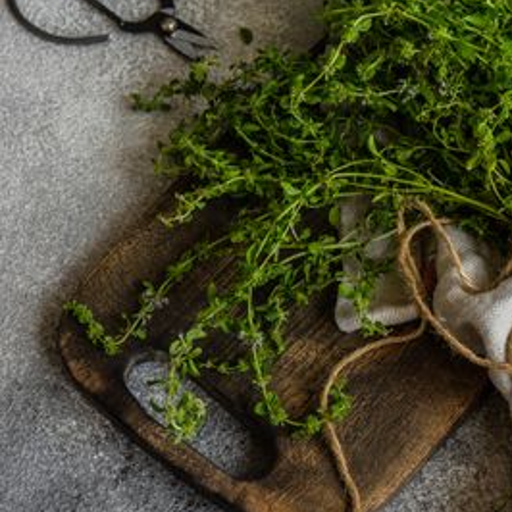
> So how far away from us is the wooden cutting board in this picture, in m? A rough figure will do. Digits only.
1.2
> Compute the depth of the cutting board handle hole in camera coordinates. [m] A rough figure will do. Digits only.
1.3
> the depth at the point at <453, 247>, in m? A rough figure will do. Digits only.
1.2
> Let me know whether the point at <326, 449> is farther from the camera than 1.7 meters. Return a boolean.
false
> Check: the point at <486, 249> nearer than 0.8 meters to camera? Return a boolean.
false
